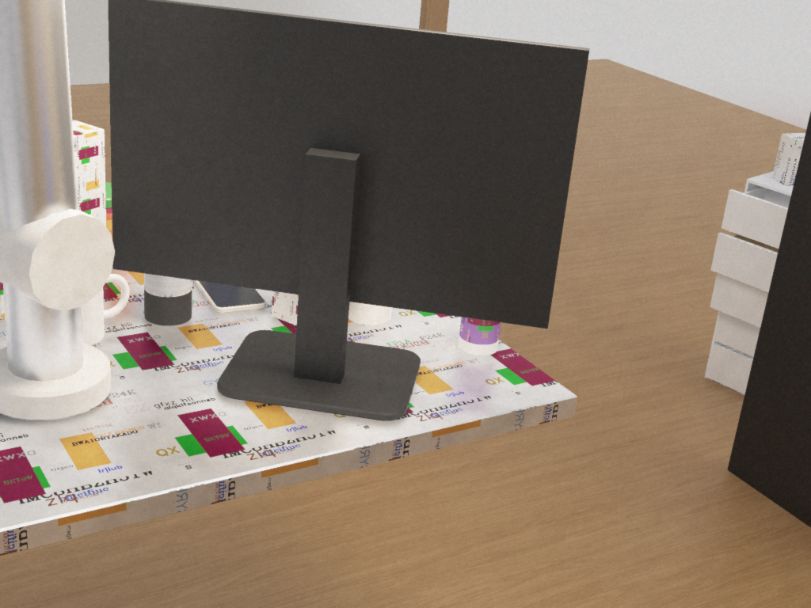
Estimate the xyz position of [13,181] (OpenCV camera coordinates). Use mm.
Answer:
(-388, -121, 1149)

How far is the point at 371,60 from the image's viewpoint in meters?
1.218

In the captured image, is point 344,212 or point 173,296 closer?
point 344,212

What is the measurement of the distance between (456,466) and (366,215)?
1.684m

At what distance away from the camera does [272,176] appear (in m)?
1.285

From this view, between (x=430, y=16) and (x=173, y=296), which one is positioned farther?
(x=430, y=16)

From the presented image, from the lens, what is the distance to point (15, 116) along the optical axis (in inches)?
44.03

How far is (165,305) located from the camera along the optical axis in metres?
1.456

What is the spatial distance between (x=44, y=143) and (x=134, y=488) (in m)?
0.349

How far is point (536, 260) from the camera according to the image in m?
1.279

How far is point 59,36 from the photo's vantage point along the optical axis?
1.112 meters

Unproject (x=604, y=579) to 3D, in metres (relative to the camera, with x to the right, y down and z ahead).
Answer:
(0.432, 0.598, 2.516)

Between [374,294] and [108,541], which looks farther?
[108,541]

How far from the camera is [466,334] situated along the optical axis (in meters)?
1.464

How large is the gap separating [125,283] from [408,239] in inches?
14.97

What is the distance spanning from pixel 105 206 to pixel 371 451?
53.8cm

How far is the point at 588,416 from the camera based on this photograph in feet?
10.439
